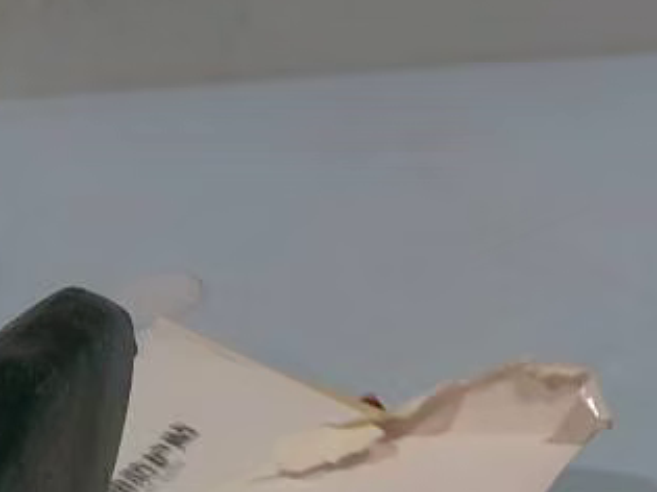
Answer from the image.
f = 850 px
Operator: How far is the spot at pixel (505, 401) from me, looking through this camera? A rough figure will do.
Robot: approx. 0.22 m
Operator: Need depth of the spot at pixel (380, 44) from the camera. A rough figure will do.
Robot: approx. 0.85 m
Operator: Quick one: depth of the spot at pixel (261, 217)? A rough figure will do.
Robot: approx. 0.45 m
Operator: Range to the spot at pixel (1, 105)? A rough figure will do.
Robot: approx. 0.86 m
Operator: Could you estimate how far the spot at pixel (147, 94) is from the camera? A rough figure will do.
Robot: approx. 0.85 m
